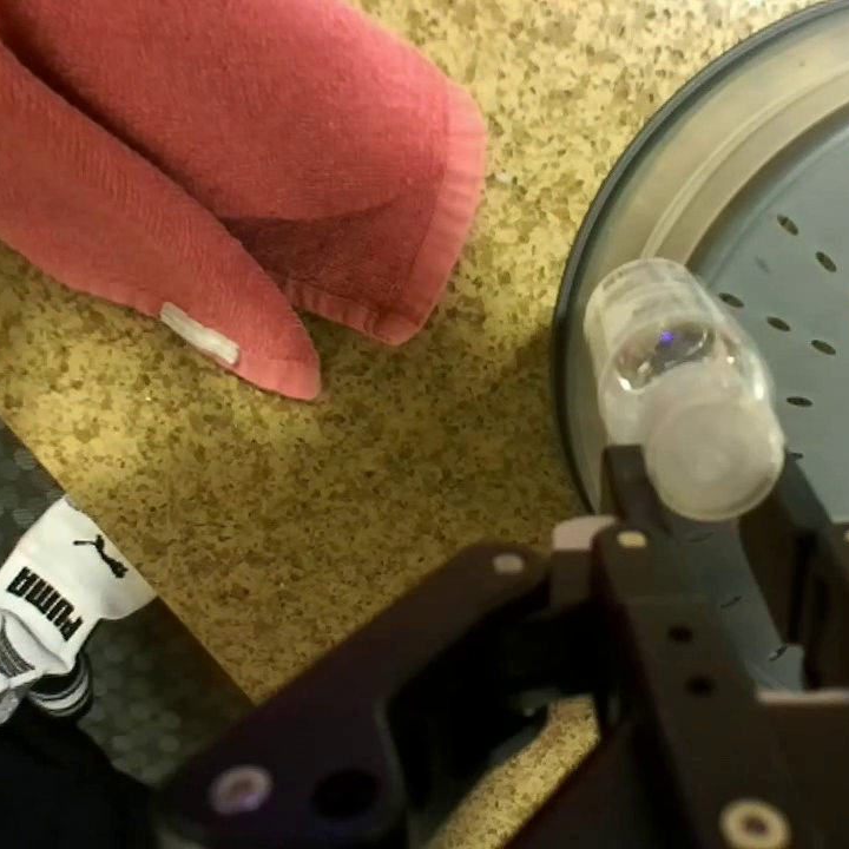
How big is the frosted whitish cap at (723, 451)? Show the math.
Physical span ≈ 2.4 cm
Edge pixels: (647, 464), (783, 442)
Apparent span = √((783 - 647)² + (464 - 442)²) = 138 px
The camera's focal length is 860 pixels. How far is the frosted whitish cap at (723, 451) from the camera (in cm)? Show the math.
Distance = focal length · physical span / apparent span = 860 · 2.4 / 138 = 15.0 cm
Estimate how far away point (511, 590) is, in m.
0.115
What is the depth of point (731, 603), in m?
0.265
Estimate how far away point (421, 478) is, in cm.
34.2
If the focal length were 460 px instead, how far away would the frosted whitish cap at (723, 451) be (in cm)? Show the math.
Distance = focal length · physical span / apparent span = 460 · 2.4 / 138 = 8.0 cm
